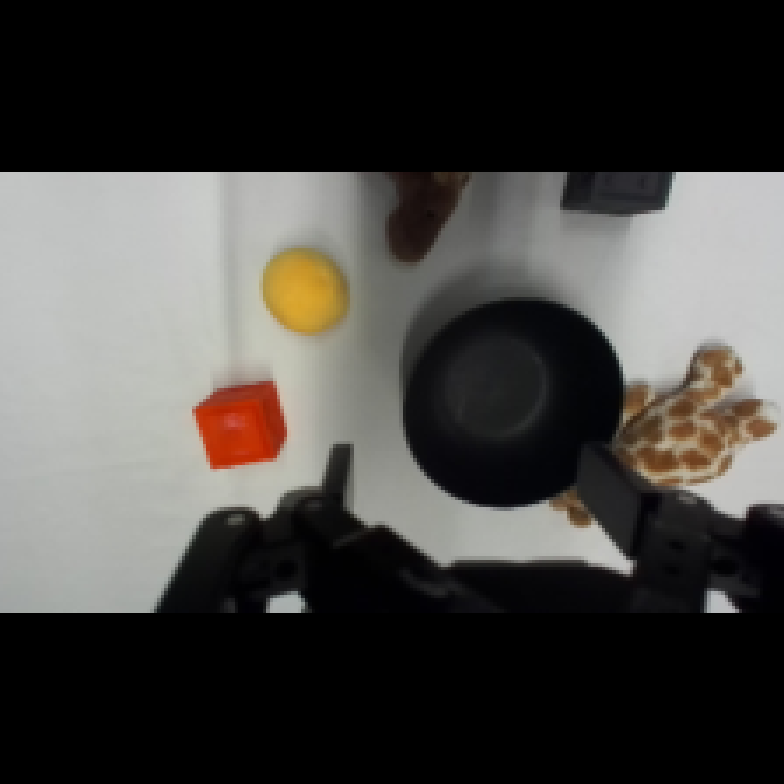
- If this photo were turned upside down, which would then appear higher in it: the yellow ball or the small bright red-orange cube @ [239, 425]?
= the small bright red-orange cube
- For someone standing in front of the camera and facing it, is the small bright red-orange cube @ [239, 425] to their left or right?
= right
